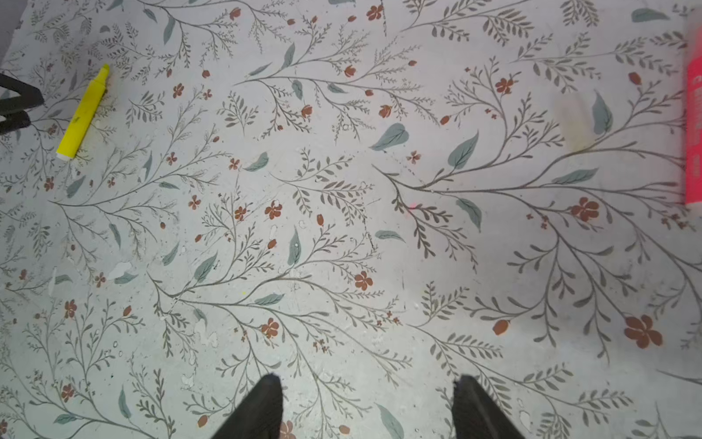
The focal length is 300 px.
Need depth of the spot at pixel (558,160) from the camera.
Maybe 204 mm.

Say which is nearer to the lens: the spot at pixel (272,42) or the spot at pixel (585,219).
That would be the spot at pixel (585,219).

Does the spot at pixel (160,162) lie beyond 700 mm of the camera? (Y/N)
N

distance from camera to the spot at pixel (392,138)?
Maybe 250 mm.

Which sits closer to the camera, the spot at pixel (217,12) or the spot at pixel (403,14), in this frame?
The spot at pixel (403,14), I think.

